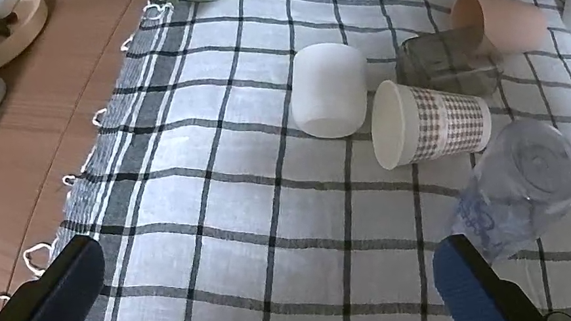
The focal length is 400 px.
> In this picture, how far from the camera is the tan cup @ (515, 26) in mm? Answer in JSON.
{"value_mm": 372}
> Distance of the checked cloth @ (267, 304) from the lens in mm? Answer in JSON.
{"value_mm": 277}
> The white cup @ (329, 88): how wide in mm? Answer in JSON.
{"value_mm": 63}
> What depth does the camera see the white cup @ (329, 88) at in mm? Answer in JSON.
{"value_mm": 323}
